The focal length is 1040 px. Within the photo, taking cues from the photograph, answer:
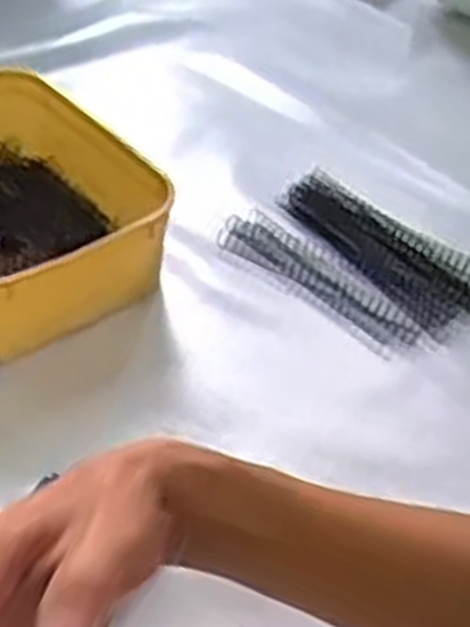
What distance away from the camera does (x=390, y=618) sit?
16.53 inches

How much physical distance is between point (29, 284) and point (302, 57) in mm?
432

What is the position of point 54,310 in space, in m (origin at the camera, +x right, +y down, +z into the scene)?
(-0.101, -0.001, 0.589)

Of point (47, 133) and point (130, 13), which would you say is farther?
point (130, 13)

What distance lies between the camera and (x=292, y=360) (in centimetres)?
61.2

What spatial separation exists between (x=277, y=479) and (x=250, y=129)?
1.420 feet

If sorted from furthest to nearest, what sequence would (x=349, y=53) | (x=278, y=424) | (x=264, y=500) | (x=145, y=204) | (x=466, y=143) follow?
(x=349, y=53) → (x=466, y=143) → (x=145, y=204) → (x=278, y=424) → (x=264, y=500)

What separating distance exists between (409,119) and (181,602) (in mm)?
485

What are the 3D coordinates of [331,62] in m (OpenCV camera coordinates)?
(0.082, -0.212, 0.904)

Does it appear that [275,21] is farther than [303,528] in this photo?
Yes

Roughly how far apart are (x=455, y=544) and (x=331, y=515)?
0.054 metres

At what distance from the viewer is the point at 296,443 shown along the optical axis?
0.582 meters

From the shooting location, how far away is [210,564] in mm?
420

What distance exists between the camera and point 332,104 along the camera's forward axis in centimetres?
86.0

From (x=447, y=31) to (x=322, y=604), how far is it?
0.669m

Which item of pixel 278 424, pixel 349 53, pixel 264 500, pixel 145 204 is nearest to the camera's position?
pixel 264 500

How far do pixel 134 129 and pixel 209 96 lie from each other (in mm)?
65

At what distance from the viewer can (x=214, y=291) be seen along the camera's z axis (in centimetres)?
67.2

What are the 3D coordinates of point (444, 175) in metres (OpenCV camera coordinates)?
(0.157, -0.103, 0.786)

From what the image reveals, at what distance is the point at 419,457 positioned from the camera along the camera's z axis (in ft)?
1.895

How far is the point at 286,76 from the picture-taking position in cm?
88.6

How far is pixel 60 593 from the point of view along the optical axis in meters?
0.319

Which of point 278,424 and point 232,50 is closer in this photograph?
point 278,424
